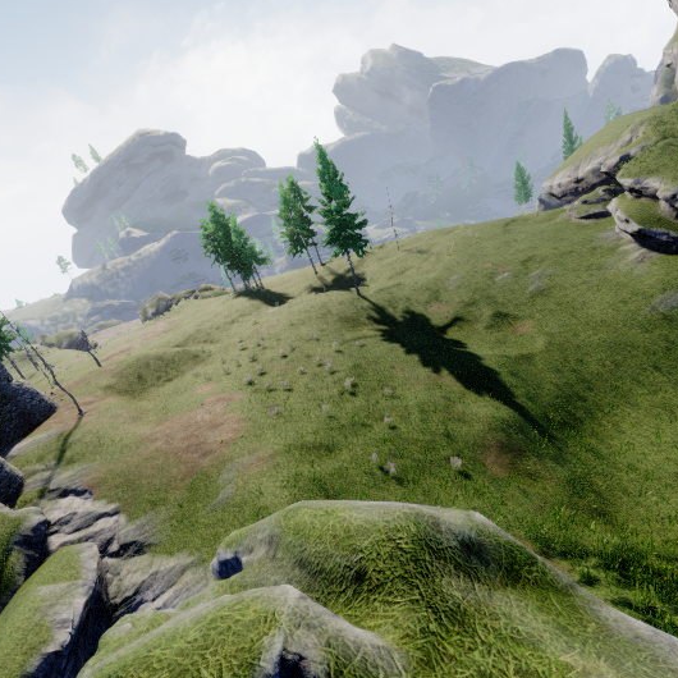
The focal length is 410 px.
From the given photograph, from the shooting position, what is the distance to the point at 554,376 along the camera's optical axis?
2681cm

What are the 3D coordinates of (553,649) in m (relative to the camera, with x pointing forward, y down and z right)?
(2.48, 1.79, 1.24)

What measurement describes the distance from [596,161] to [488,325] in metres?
28.5

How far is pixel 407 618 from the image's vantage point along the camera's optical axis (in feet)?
9.18

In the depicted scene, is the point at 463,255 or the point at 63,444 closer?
the point at 63,444

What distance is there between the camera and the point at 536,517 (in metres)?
17.5

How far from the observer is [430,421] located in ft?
77.2

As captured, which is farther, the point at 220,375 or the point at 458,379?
the point at 220,375

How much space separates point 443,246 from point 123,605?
45551mm

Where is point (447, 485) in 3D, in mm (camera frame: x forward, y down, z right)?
(18576, 6454, 4779)

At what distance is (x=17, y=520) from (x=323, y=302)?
95.1ft

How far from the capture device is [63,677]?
1226cm

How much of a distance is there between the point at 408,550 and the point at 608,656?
128cm

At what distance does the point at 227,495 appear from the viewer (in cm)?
1797

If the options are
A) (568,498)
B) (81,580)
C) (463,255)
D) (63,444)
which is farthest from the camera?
(463,255)

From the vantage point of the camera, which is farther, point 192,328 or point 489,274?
point 192,328

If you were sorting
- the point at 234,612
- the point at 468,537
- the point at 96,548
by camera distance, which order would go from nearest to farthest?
the point at 234,612
the point at 468,537
the point at 96,548

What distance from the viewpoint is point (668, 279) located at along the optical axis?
28341 mm

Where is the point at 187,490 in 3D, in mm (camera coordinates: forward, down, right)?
(19795, 7179, -7247)

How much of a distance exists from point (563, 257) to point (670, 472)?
22055mm

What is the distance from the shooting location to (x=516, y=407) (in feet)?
80.1

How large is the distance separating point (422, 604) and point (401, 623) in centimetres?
19

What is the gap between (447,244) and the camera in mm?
50016
